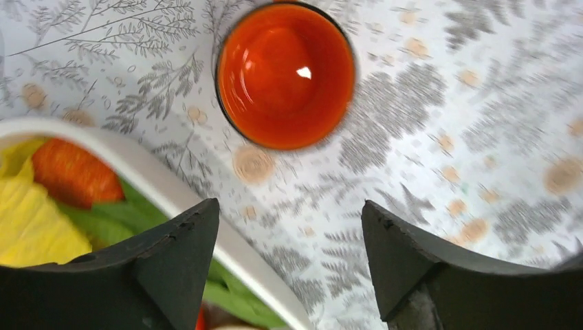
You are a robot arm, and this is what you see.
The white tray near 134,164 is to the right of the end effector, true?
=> no
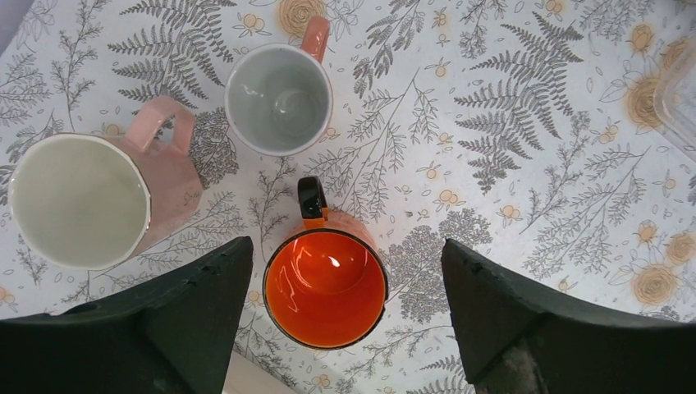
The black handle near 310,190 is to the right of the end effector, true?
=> no
